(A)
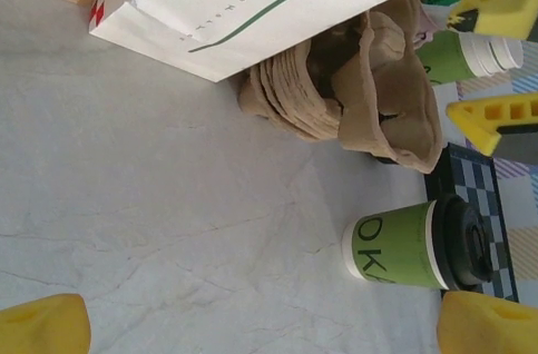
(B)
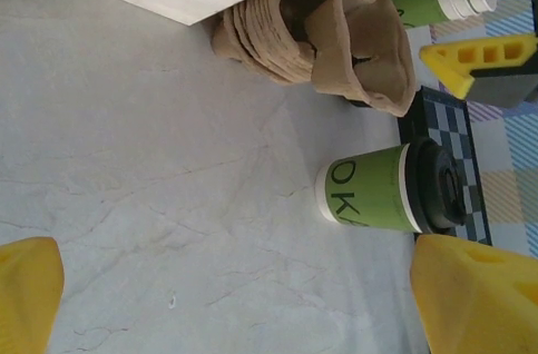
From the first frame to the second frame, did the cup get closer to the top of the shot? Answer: Yes
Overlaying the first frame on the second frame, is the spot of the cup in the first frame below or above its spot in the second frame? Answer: Below
